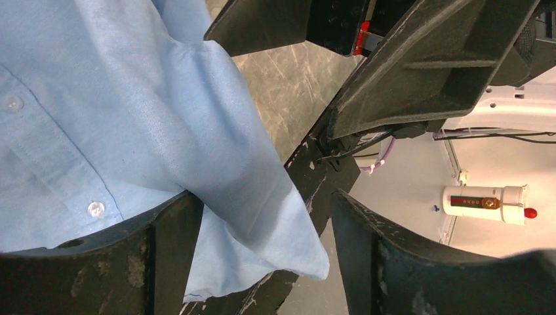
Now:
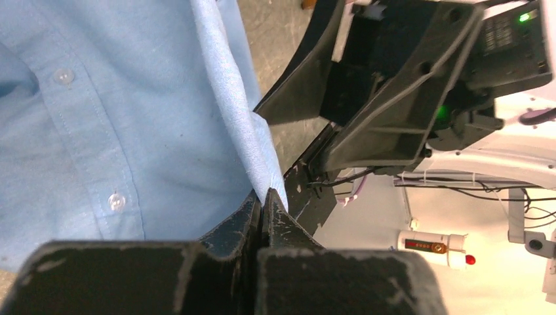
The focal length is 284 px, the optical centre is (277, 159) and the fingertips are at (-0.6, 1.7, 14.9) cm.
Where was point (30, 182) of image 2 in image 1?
[9, 209]
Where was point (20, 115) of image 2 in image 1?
out of view
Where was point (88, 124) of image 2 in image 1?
[50, 147]
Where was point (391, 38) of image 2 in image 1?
out of view
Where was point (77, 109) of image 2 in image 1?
[34, 136]
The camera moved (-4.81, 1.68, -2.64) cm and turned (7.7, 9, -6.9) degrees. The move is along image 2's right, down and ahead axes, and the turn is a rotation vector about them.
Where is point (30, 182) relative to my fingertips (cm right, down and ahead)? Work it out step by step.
Match in image 1: (9, 209)
Lens distortion: small
With the camera's turn undone = (9, 209) rotated by (-7.7, -9, 6.9) degrees = (-109, 220)
Parallax in x = -109 - 30 = -139 px
Pixels from centre = -109 - 277 = -386 px
Depth = (focal length * move right - pixels from centre * move ahead) / parallax = (284 * (-4.81) - (-386) * (-2.64)) / (-139) = (-1366.04 - 1019.04) / (-139) = -2385.08 / (-139) = 17.2 cm
Right of the camera: about -15.2 cm
Down from the camera: about 1.4 cm
From the fingertips = (right, down, depth) - fingertips = (-15.2, 1.4, 17.2) - (-0.6, 1.7, 14.9) = (-14.6, -0.3, 2.3) cm
If I closed now, would that point be between the fingertips? no
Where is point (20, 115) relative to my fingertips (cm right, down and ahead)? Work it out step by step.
Match in image 1: out of view, so can't triangulate
Depth: about 17.1 cm
Right of the camera: about -15.7 cm
Down from the camera: about -2.7 cm
From the fingertips = (right, down, depth) - fingertips = (-15.7, -2.7, 17.1) - (-0.6, 1.7, 14.9) = (-15.1, -4.4, 2.2) cm
If I closed now, would that point be between the fingertips? no
